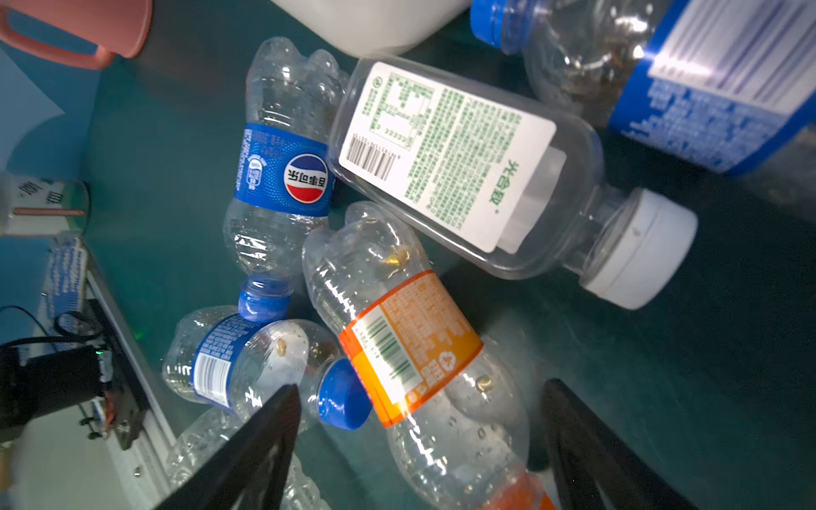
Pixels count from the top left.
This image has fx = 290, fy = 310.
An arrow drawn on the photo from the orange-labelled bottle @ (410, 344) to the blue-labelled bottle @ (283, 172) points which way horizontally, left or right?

left

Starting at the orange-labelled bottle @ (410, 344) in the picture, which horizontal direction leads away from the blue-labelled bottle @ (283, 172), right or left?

right

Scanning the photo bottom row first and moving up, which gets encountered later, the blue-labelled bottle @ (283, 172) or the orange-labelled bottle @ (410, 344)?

the blue-labelled bottle

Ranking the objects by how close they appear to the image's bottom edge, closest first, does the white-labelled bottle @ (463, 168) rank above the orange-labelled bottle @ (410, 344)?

no

